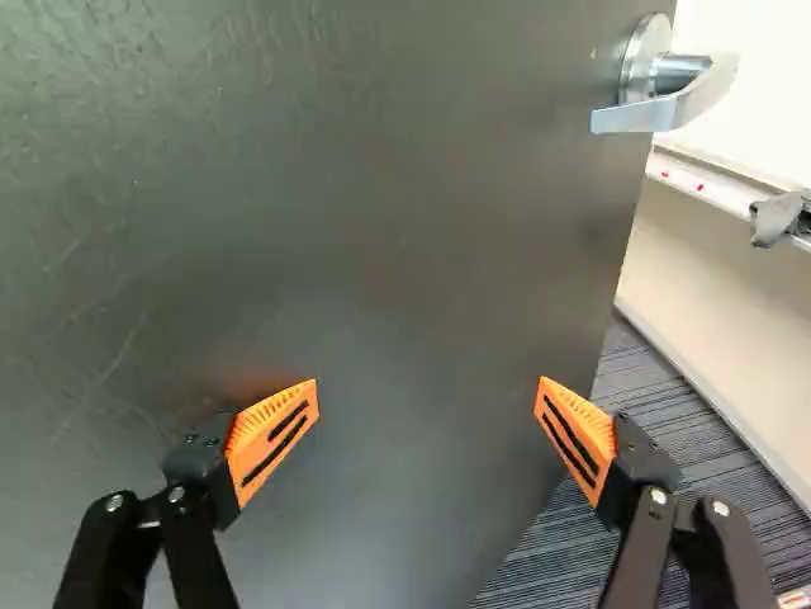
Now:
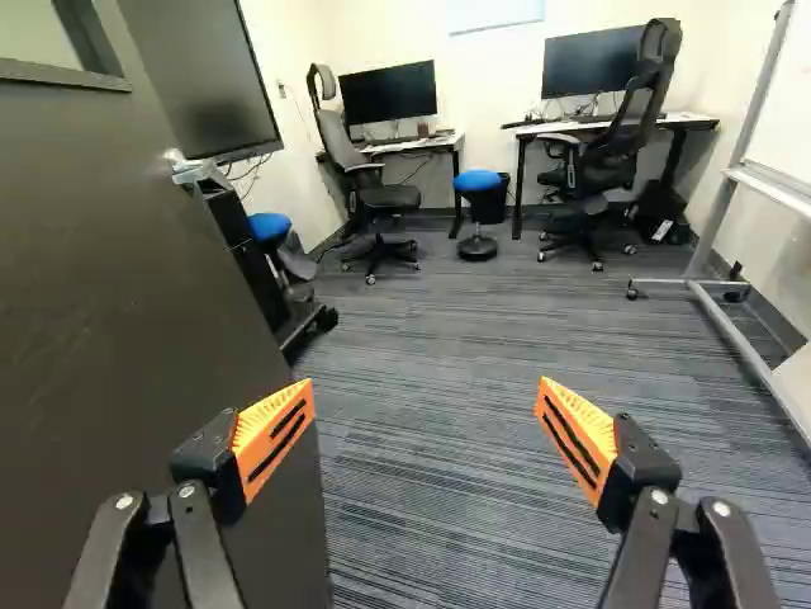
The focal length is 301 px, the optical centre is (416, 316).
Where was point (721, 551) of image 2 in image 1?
on the gripper
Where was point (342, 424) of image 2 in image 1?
hidden
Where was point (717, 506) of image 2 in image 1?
on the gripper
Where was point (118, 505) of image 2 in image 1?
on the gripper
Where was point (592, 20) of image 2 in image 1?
out of view
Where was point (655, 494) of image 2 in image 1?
on the gripper
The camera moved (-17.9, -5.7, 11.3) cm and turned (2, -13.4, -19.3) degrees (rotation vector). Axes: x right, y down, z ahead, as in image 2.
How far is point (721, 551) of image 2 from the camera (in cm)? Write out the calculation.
Same point in image 1: it moves with the camera, so can't triangulate
Depth: about 8.3 cm
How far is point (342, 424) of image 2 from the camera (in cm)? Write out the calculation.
Same point in image 1: hidden, so can't triangulate
Depth: about 124.6 cm
